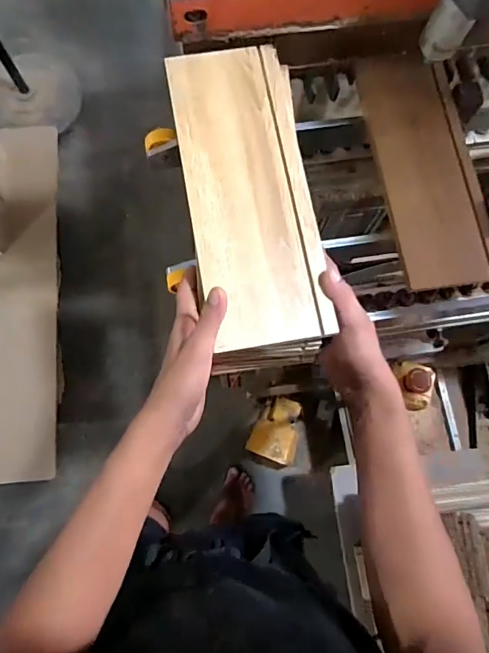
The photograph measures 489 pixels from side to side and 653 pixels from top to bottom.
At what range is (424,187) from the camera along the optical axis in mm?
568

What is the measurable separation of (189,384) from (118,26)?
1.838 metres

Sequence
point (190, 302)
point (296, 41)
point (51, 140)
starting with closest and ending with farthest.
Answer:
1. point (190, 302)
2. point (296, 41)
3. point (51, 140)

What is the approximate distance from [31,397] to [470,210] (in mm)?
1335

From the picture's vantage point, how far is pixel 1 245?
1.336 m

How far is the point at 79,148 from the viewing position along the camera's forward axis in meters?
1.795

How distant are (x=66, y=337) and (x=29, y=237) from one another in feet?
1.113

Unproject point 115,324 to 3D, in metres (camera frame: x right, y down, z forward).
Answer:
(-0.458, -0.005, 1.563)

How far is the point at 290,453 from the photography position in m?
1.337

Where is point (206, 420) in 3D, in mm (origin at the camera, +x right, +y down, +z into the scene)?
(-127, 310, 1459)

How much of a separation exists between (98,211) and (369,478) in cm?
140.5

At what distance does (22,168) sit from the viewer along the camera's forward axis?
1.404 meters

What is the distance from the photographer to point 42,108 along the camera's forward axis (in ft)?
5.540

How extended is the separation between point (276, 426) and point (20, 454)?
0.823m

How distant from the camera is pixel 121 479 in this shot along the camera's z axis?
370 mm

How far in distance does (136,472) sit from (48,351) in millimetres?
1159

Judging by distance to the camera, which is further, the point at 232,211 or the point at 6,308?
the point at 6,308

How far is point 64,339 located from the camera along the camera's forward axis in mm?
1468

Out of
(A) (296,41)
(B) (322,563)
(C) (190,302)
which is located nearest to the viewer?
(C) (190,302)

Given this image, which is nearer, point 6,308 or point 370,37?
point 370,37

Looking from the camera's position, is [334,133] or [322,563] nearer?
[334,133]

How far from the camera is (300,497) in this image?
55.54 inches

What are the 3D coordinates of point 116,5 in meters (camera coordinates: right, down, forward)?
(-0.480, -1.191, 1.675)
